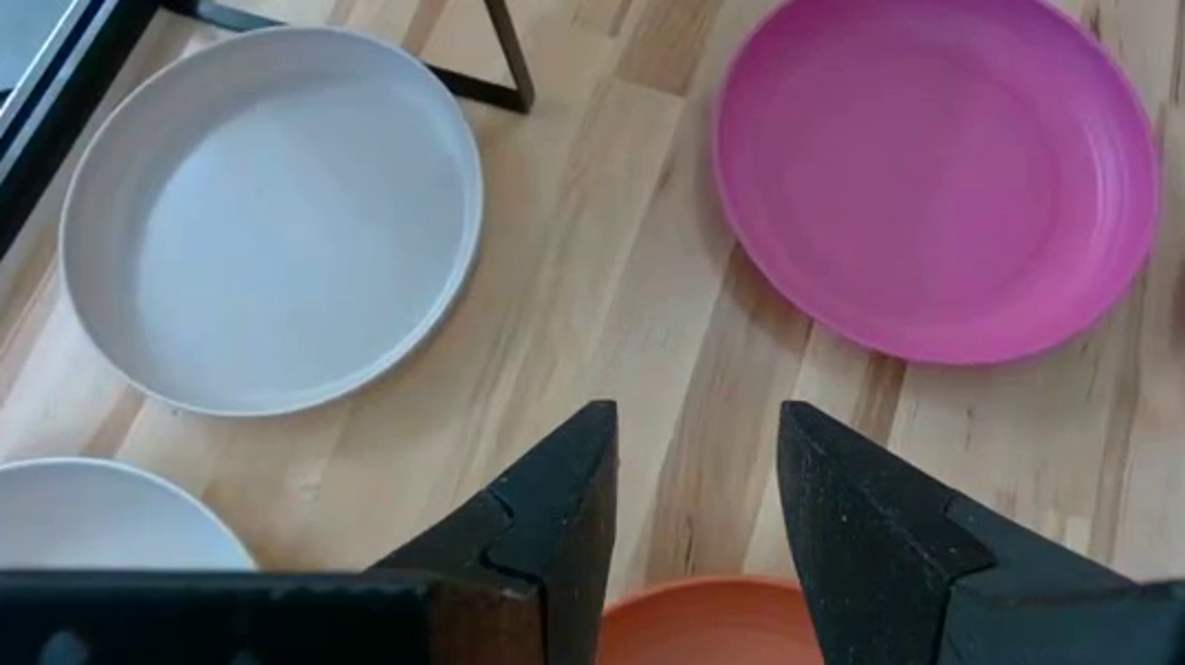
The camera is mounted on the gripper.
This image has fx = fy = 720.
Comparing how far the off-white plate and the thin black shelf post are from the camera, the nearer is the thin black shelf post.
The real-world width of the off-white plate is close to 7.3 in.
